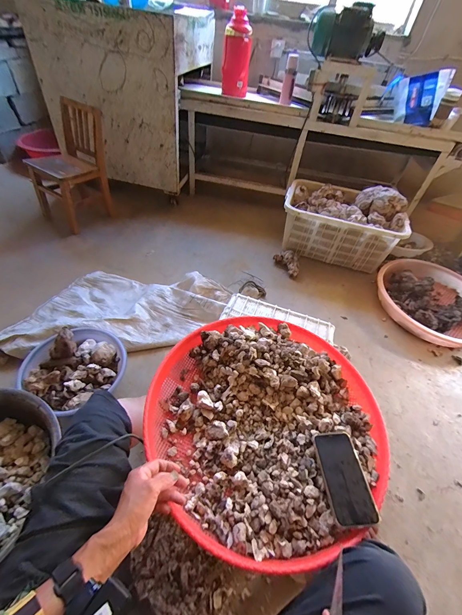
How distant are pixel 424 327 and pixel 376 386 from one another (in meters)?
0.389

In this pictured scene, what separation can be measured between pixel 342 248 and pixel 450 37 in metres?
1.661

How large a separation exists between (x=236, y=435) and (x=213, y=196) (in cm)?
181.0

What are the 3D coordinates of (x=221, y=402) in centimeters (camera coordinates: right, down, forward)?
(-2.1, 21.7, 61.4)

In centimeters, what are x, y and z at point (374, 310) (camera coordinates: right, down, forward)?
(70.1, 1.3, 131.1)

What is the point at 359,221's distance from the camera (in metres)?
1.302

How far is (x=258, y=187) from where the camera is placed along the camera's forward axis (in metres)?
1.868

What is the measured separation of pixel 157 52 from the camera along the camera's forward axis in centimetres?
124.3

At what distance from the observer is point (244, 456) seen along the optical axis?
0.544 m

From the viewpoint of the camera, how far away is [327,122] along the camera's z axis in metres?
1.492

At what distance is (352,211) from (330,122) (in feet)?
1.799

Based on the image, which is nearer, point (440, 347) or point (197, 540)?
point (197, 540)

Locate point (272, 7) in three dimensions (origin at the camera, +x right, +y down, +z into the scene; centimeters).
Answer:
(25.4, -183.9, 164.5)

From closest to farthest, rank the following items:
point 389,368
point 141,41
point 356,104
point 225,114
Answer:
point 389,368 → point 141,41 → point 356,104 → point 225,114

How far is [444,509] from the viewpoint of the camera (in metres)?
0.768

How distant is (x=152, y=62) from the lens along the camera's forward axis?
127.1cm

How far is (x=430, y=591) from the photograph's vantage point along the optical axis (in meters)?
0.648

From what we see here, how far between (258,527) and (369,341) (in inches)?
37.45

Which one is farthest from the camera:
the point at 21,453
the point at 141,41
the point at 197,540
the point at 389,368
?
the point at 141,41

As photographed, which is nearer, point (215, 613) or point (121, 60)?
point (215, 613)

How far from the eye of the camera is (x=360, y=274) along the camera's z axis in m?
1.503

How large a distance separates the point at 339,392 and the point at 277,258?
956mm
